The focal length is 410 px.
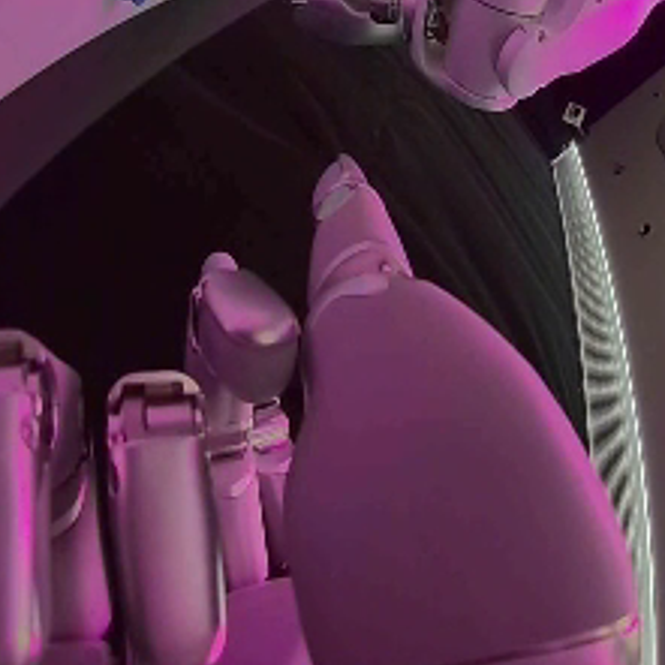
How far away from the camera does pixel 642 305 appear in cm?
146.7

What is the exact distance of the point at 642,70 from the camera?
6.886 ft

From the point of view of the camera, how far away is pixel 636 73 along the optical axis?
2121mm

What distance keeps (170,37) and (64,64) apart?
0.523 ft

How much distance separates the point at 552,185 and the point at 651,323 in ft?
3.856

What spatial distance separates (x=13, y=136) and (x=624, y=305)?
2039 mm

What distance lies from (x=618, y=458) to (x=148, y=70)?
163.5cm

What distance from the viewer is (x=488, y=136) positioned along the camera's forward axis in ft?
6.161

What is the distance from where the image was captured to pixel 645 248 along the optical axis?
157.8 cm

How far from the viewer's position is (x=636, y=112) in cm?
204.9

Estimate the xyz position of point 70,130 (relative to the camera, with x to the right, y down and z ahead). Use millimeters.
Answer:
(-224, -139, 288)

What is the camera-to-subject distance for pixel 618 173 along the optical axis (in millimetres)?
1972

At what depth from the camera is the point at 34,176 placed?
269 mm

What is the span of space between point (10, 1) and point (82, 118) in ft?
0.561

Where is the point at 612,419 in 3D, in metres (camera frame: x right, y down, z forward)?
(1.096, 0.271, 1.350)

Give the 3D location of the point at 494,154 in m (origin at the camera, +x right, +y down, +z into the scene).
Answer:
(0.794, -0.698, 1.819)

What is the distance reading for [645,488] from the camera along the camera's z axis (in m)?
1.107
